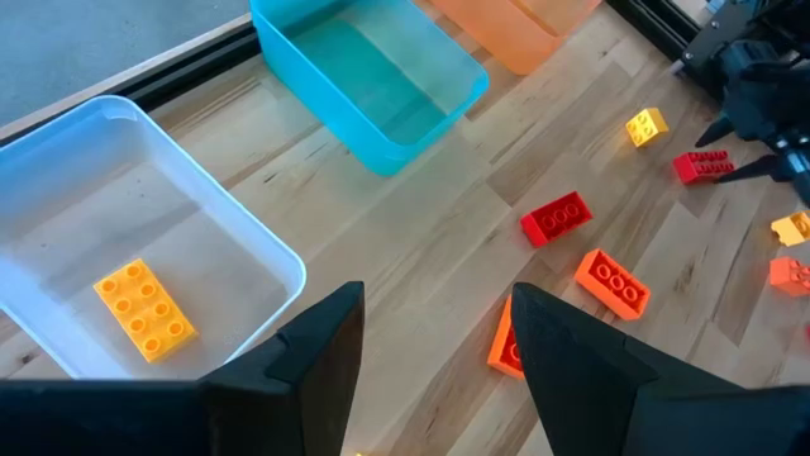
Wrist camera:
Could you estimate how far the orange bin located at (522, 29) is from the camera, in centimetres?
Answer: That's 42.5 cm.
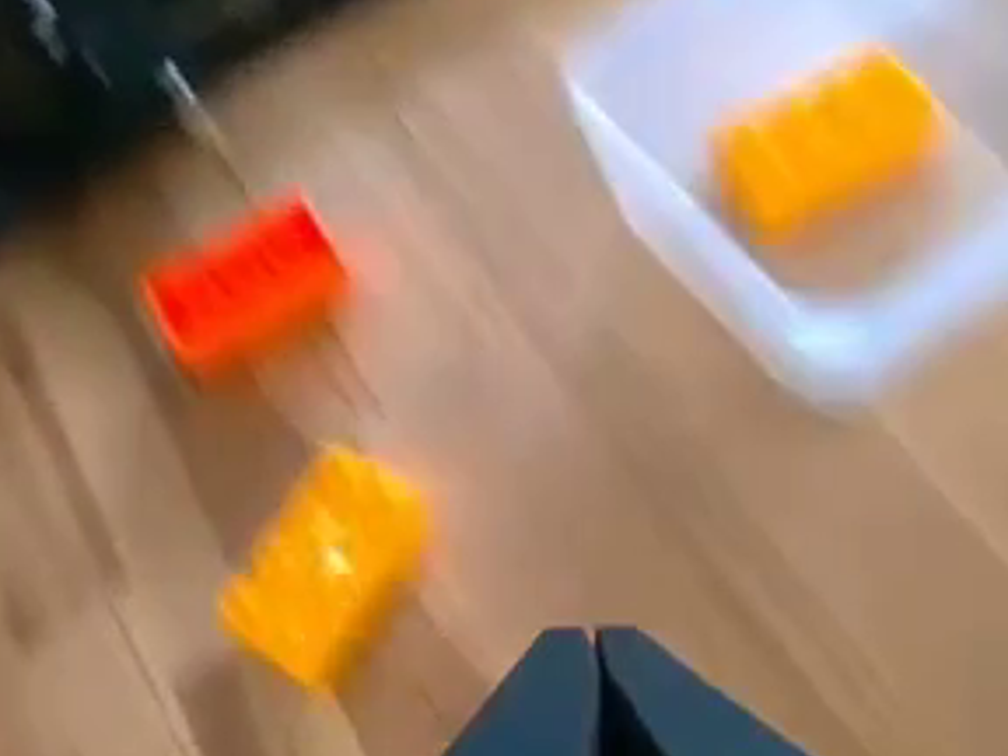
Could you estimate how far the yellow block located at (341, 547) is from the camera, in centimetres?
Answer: That's 33.4 cm.
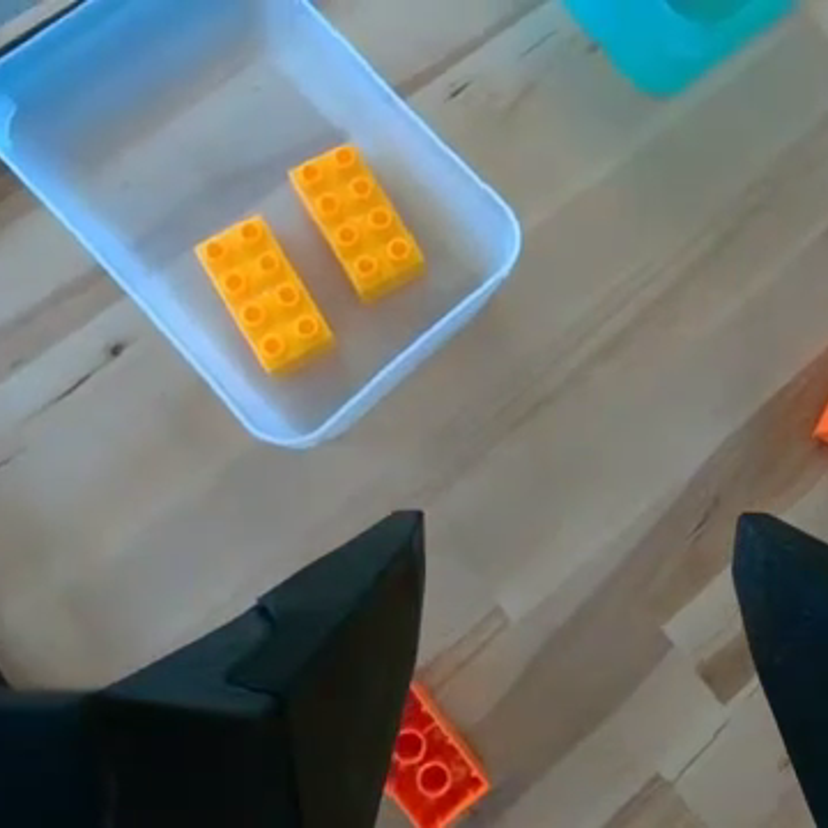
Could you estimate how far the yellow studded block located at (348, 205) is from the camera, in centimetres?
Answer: That's 33.0 cm.
